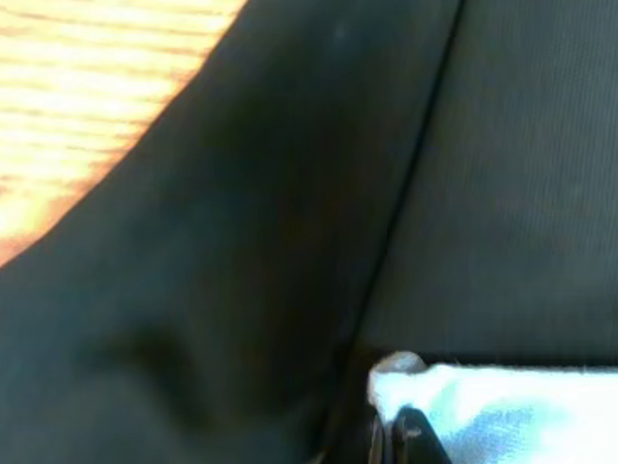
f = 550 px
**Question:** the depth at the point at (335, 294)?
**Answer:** 11.6 centimeters

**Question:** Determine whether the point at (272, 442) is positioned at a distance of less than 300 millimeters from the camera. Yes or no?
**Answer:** yes

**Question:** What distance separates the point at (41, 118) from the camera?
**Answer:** 13.9 centimeters

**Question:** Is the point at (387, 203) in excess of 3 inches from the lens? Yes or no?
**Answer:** yes

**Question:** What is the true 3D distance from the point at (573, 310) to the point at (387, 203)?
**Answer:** 4.3 centimeters

